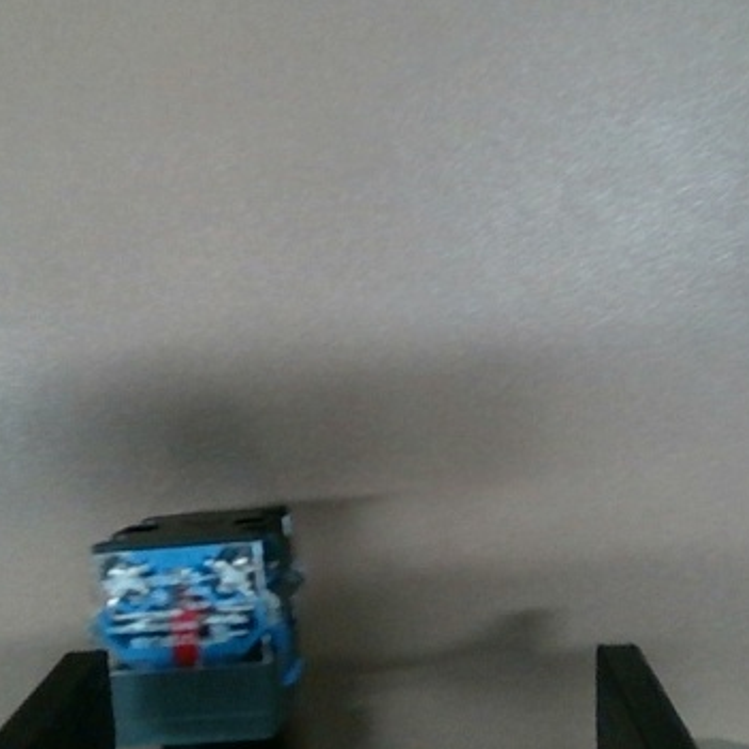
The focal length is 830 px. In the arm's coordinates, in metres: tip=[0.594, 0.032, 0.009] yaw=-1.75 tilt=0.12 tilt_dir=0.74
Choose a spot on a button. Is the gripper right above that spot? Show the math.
Button: pixel (193, 626)
Where the gripper would land: (365, 631)
Gap right in the image ≈ -0.029 m
Gap up in the image ≈ 0.010 m
Image right, in the arm's axes = (cos(yaw), sin(yaw)) = (cos(-1.75), sin(-1.75)) = (-0.178, -0.984)
Image up, in the arm's axes = (-sin(yaw), cos(yaw)) = (0.984, -0.178)
Move = gap right * image right + gap up * image up = -0.029 * (-0.178, -0.984) + 0.010 * (0.984, -0.178) = (0.015, 0.027) m
Goal = tip + move = (0.594, 0.032) + (0.015, 0.027) = (0.609, 0.059) m
Length of the move = sqrt(0.015^2 + 0.027^2) = 0.031 m
Lined up (within 0.02 m)? 0.031 >= 0.02, so no
